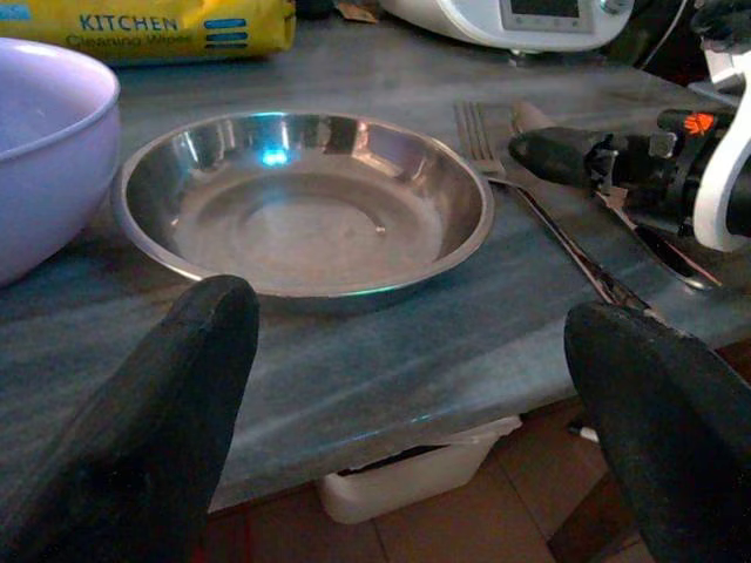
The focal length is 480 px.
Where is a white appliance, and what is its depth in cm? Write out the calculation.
Location: (530, 26)
Endpoints: (420, 25), (623, 25)
Size in the image = 623 - 420 = 203 px
Physical size ≈ 23.3 cm
Distance from the camera = focal length * physical size / size in the image = 480 * 23.3 / 203 = 55.1 cm
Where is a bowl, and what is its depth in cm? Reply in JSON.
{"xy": [59, 94], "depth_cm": 19.6}
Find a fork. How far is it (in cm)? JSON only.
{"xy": [478, 147], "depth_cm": 30.7}
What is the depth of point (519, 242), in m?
0.23
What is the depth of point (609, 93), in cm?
44.2
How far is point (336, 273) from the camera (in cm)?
20.1
